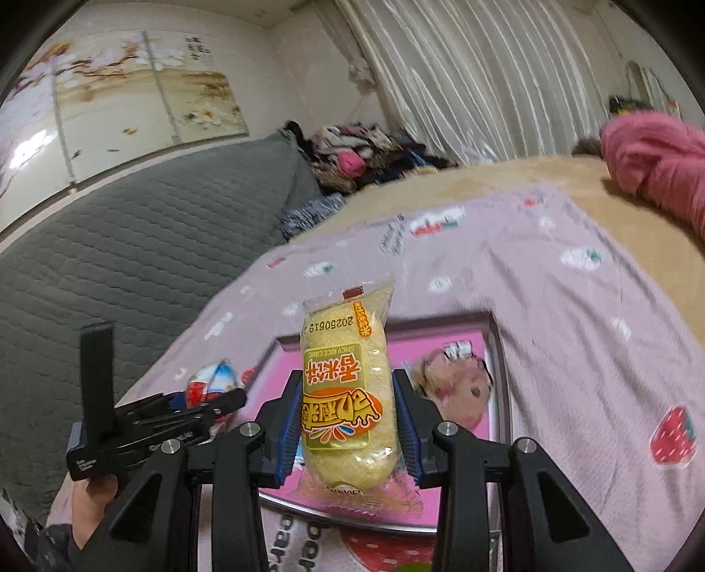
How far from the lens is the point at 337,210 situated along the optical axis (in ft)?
4.171

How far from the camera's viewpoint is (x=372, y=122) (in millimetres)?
2053

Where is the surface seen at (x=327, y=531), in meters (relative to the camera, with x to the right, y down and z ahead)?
(-0.019, 0.187, 0.168)

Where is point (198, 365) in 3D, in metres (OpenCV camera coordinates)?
(-0.300, 0.115, 0.470)

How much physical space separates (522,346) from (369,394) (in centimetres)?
22.5

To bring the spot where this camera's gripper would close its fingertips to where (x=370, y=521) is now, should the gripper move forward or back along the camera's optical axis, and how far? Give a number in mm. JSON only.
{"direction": "forward", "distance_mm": 25}

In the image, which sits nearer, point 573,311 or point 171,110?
point 573,311

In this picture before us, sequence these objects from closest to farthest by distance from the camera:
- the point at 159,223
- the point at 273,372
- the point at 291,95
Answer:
the point at 273,372 < the point at 159,223 < the point at 291,95

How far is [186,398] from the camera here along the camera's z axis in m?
0.210

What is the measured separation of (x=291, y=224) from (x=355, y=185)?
63.5 cm

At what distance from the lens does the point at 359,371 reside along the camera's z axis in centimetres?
10.2

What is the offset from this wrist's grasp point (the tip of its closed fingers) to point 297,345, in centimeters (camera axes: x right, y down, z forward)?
(-7.9, 2.0, 26.5)

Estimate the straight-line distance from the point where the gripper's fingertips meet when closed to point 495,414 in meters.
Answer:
0.153

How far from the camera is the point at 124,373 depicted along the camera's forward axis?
1.694 ft

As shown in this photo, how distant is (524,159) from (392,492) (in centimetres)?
147.8

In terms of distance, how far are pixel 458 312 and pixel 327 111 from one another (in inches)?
103.49

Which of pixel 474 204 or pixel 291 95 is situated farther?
pixel 291 95

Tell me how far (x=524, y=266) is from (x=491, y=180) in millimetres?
706

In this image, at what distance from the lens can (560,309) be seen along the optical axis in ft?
0.813

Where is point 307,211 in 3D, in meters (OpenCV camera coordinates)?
(-0.198, -0.449, 1.203)

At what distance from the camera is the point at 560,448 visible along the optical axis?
14.2 cm

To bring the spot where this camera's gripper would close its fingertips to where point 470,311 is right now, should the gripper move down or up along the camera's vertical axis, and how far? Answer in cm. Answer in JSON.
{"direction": "up", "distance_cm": 3.2}

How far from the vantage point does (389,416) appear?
0.096 metres

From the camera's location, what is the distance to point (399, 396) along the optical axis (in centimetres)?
9.8

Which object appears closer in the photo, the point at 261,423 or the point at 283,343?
the point at 261,423

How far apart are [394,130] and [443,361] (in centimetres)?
245.5

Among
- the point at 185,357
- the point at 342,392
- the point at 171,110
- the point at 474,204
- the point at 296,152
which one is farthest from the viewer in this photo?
the point at 296,152
